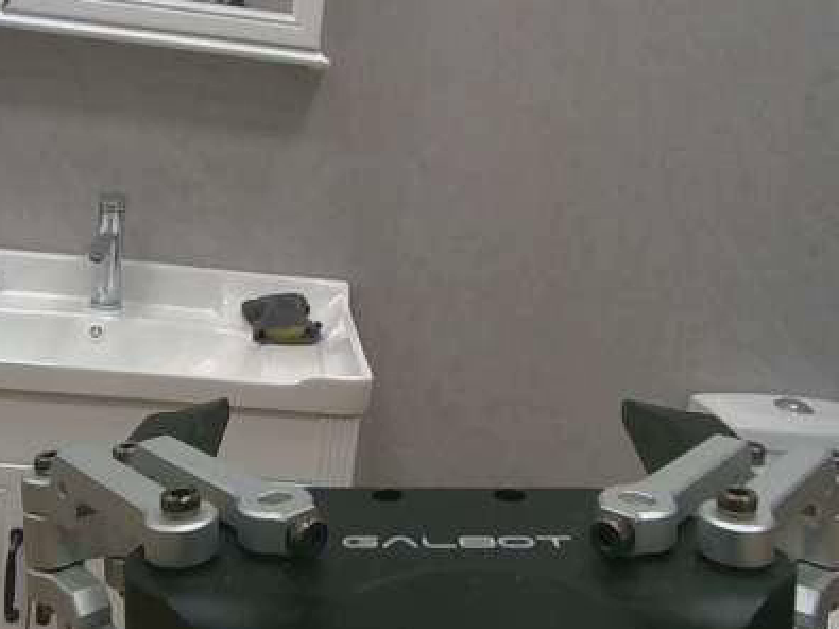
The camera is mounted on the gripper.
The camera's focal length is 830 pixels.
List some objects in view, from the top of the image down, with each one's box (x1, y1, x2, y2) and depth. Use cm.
silver faucet: [87, 193, 127, 312]; 123.7 cm
dark gray cloth: [242, 293, 321, 346]; 122.8 cm

